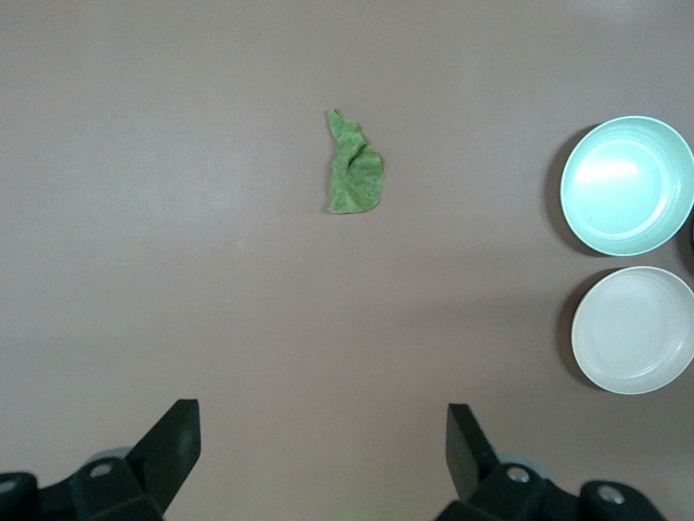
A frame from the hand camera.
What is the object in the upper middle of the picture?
It is a crinkled green leaf that looks like lettuce.
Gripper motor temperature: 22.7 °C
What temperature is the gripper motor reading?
22.7 °C
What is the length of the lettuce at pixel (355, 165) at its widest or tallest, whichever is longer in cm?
12.7
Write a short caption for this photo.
Lettuce leaf and two dishes on a table
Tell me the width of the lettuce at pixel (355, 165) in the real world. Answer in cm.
7.1
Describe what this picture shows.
A robot's two black gripper fingers reach in from the bottom over a plain greyish-beige surface holding a green leaf, a mint-green dish and a white dish.
